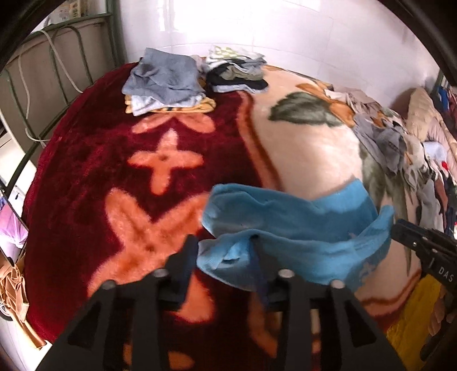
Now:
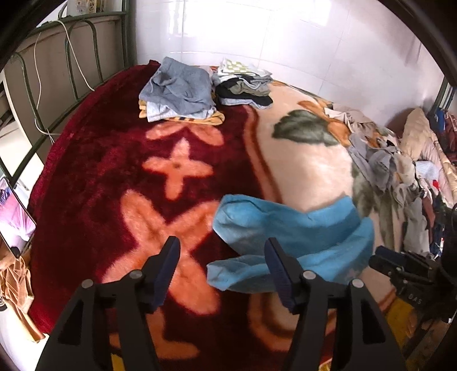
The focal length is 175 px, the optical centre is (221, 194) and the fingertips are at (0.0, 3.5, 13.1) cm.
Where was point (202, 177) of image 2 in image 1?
[190, 168]
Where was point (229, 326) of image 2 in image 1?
[225, 334]
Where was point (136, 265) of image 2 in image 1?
[121, 269]
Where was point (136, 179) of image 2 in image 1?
[121, 175]
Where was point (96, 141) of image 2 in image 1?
[82, 141]
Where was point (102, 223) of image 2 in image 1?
[87, 225]
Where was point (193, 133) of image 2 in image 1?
[181, 123]
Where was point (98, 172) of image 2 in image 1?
[83, 172]
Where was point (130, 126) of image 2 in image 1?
[116, 122]
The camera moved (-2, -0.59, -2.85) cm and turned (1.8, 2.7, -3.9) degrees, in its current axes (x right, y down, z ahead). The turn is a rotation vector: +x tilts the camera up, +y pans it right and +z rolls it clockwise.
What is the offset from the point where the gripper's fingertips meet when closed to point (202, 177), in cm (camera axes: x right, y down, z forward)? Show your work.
Same point in image 1: (190, 168)
Lens distortion: small
Corrected for the turn = (190, 168) rotated by (-1.8, -2.7, 3.9) degrees = (183, 171)
Parallax in x = 183 − 202 = -19 px
Pixels from centre = 183 − 221 = -38 px
Depth = (focal length × move right − pixels from centre × move ahead) ÷ parallax = (175 × (-2) − (-38) × (-2.85)) ÷ (-19) = (-350 − 108.3) ÷ (-19) = -458.3 ÷ (-19) = 24.1 cm
Right of the camera = (x − centre x) × depth ÷ focal length = (202 − 221) × 24.1 ÷ 175 = -2.6 cm
Down from the camera = (y − centre y) × depth ÷ focal length = (177 − 194) × 24.1 ÷ 175 = -2.3 cm
Offset = (right, down, depth) − fingertips = (-2.6, -2.3, 24.1) − (0.0, 3.5, 13.1) = (-2.6, -5.8, 11.0) cm
Is that point where the fingertips would close? no
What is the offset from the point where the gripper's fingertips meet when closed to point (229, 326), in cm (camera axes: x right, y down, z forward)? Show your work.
Same point in image 1: (225, 334)
Lens distortion: too large to triangulate
Depth by eye ≈ 15.6 cm
Right of the camera ≈ 0.9 cm
Down from the camera ≈ 14.9 cm
Offset = (right, down, depth) − fingertips = (0.9, 14.9, 15.6) − (0.0, 3.5, 13.1) = (0.9, 11.4, 2.5) cm
Is that point where the fingertips would close? no
